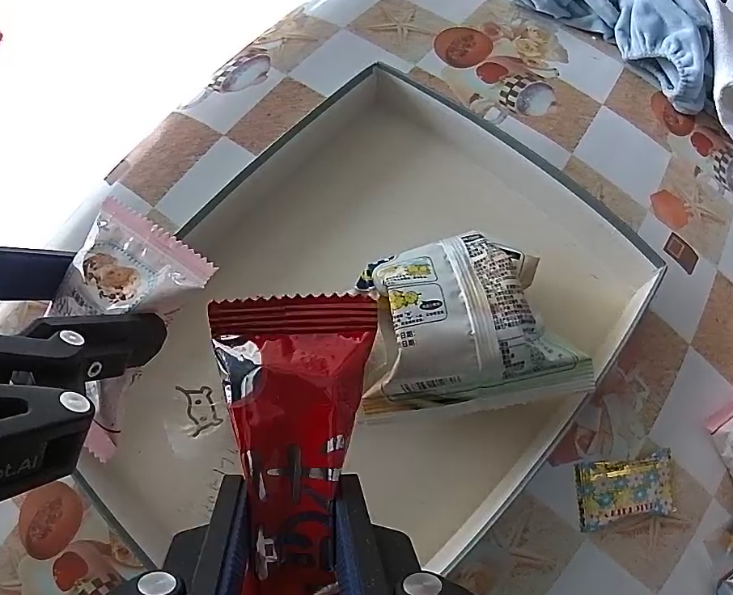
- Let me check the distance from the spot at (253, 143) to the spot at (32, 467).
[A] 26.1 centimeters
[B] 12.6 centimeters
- [A] 26.1 centimeters
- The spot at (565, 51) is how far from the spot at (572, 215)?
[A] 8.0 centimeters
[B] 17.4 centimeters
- [B] 17.4 centimeters
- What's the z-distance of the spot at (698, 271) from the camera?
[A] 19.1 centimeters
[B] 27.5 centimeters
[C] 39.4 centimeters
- [B] 27.5 centimeters
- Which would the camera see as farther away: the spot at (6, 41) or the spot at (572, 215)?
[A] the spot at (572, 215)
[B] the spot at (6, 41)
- [B] the spot at (6, 41)
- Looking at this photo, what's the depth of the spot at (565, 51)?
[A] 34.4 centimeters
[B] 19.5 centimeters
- [A] 34.4 centimeters
